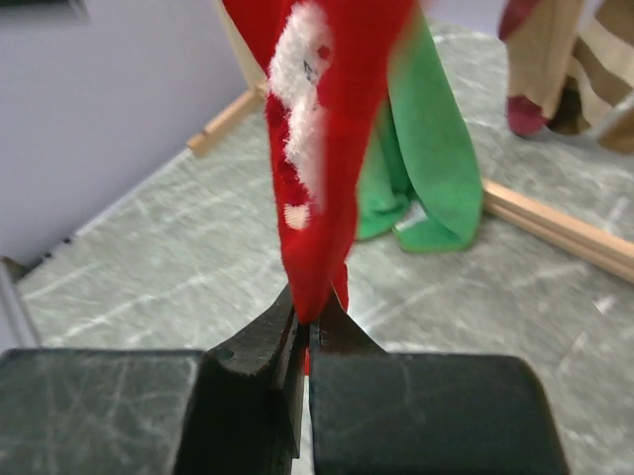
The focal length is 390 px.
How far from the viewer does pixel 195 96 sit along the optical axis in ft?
1.86

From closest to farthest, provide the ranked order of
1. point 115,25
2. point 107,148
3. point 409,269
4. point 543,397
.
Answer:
1. point 543,397
2. point 409,269
3. point 115,25
4. point 107,148

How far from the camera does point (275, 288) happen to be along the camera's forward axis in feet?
1.35

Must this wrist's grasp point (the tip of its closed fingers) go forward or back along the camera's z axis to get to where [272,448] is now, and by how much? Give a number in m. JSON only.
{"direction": "back", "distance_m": 0.084}

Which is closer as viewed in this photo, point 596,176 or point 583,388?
point 583,388

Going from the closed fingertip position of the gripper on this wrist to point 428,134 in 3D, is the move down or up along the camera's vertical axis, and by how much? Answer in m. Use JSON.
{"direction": "up", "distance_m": 0.107}

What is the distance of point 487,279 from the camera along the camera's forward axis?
1.220 ft

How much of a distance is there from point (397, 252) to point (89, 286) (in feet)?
1.20

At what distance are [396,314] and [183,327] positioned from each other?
0.727 feet

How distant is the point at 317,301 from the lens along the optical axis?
101 millimetres

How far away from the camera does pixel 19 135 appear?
45.1cm

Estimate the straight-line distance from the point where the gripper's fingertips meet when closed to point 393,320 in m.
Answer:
0.24

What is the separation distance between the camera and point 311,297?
9.9cm

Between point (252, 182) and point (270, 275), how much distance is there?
142 millimetres

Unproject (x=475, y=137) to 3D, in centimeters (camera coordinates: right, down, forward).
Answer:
(18.2, -11.9, 46.9)

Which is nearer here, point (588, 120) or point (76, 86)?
point (588, 120)

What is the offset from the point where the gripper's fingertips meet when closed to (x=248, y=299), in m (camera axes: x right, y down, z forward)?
(-0.075, 0.049, 0.263)

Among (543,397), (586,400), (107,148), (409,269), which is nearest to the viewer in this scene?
(543,397)

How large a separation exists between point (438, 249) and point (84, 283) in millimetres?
415

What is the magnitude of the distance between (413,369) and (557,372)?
0.35m

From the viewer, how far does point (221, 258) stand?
0.45 meters

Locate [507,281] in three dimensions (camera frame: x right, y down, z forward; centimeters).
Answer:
(17.3, 4.4, 36.7)

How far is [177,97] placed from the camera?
55.0 cm

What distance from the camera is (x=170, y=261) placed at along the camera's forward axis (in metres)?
0.46

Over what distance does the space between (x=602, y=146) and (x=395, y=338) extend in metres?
0.32

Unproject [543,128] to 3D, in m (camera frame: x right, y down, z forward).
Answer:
(0.258, -0.127, 0.455)
